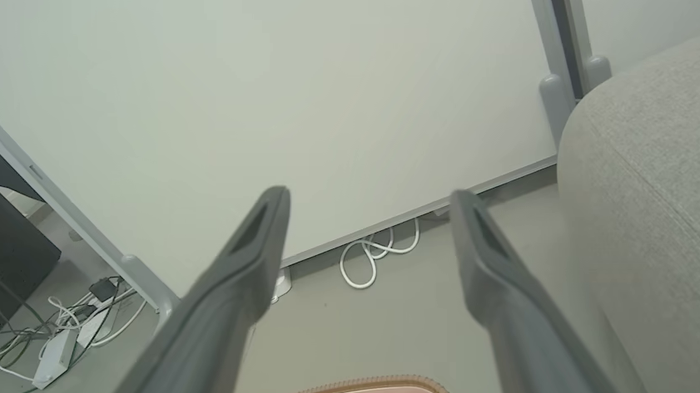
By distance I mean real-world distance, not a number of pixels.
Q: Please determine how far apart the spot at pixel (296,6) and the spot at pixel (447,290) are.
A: 554 millimetres
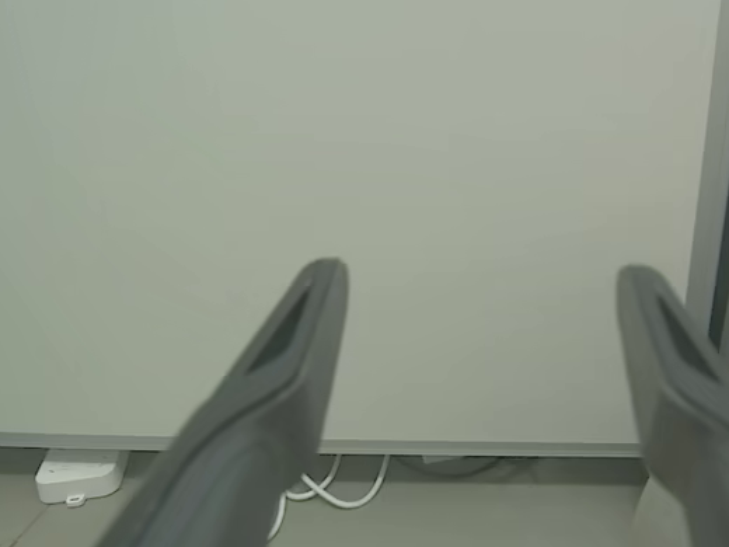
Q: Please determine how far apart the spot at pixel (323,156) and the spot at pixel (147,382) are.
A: 355 millimetres
